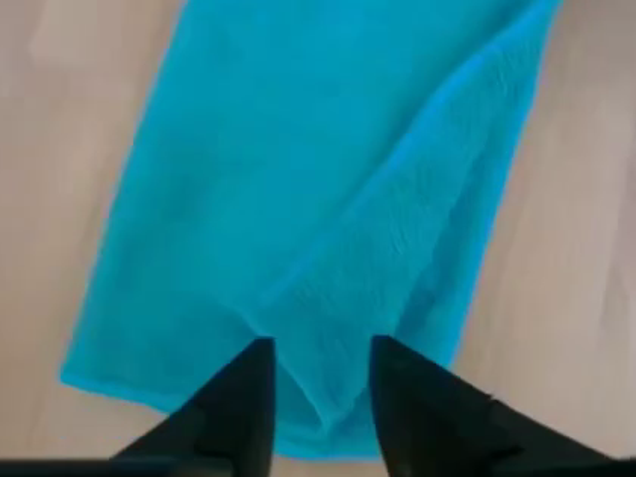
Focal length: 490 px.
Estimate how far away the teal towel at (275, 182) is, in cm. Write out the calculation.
Physical size: about 13.6 cm
Edge pixels: (135, 139), (484, 247)
Size in the image = sqrt((484 - 135)^2 + (247 - 139)^2) = 365 px
Distance = focal length * physical size / size in the image = 490 * 13.6 / 365 = 18.3 cm
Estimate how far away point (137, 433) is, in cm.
17.4
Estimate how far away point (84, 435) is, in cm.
17.4
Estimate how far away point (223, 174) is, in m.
0.183
